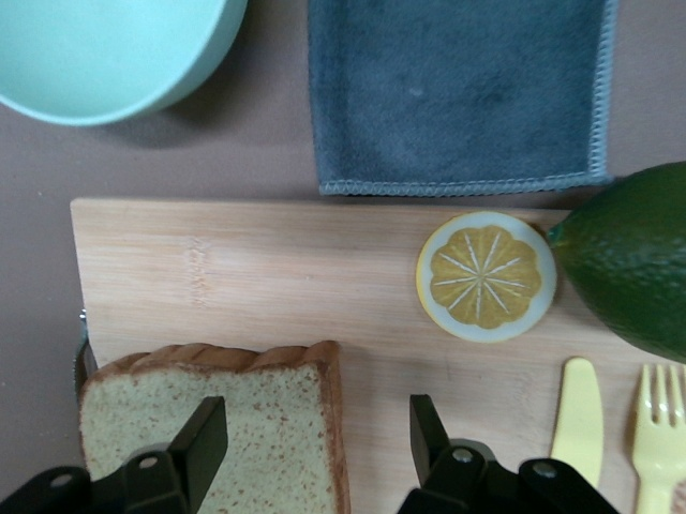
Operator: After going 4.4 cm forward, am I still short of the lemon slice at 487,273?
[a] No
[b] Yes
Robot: [a] No
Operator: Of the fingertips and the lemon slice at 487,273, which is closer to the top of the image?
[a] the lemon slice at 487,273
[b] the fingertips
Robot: [a] the lemon slice at 487,273
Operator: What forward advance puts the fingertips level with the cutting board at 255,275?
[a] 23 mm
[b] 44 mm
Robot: [b] 44 mm
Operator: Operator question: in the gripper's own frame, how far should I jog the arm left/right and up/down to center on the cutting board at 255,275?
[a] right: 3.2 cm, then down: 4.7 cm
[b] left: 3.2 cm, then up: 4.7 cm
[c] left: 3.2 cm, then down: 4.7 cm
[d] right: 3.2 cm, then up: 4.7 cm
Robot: [b] left: 3.2 cm, then up: 4.7 cm
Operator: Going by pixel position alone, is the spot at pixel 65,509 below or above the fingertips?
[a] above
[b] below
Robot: [b] below
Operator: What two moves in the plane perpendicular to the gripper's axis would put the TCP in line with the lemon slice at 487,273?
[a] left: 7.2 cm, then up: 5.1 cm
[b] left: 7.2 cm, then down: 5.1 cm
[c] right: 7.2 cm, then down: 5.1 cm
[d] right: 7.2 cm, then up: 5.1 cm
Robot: [d] right: 7.2 cm, then up: 5.1 cm
